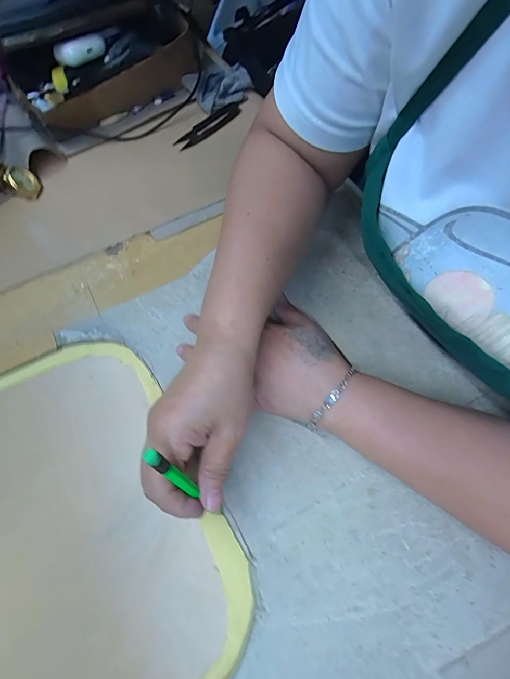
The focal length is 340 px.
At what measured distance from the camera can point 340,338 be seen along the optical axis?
1.031 ft

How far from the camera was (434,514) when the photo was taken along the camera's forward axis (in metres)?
0.252

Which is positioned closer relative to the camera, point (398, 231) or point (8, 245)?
point (398, 231)

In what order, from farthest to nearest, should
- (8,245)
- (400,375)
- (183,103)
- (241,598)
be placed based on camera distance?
(183,103), (8,245), (400,375), (241,598)

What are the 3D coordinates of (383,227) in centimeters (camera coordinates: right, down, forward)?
(8.4, -7.3, 22.0)

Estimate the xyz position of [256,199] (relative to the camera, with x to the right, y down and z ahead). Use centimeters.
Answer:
(0.1, -10.4, 24.9)

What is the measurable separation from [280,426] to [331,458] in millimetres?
47

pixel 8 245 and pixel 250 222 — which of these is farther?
pixel 8 245

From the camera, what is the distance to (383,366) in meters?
0.300

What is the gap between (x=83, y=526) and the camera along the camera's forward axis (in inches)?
10.06

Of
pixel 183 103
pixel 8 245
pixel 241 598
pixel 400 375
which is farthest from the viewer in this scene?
pixel 183 103

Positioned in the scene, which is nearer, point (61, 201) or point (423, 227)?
point (423, 227)

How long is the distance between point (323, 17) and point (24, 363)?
34.3cm

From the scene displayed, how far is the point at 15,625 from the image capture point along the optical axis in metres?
0.234

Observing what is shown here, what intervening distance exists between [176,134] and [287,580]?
0.490 meters

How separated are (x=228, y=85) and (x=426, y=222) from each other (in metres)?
0.380

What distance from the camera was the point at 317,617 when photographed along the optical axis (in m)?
0.226

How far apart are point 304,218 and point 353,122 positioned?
2.73 inches

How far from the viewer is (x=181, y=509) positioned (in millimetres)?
200

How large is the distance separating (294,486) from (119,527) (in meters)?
0.136

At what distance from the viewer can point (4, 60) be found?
0.363m

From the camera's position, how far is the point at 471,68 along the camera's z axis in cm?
15.9

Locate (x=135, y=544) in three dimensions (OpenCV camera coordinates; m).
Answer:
(-0.089, 0.152, 0.249)
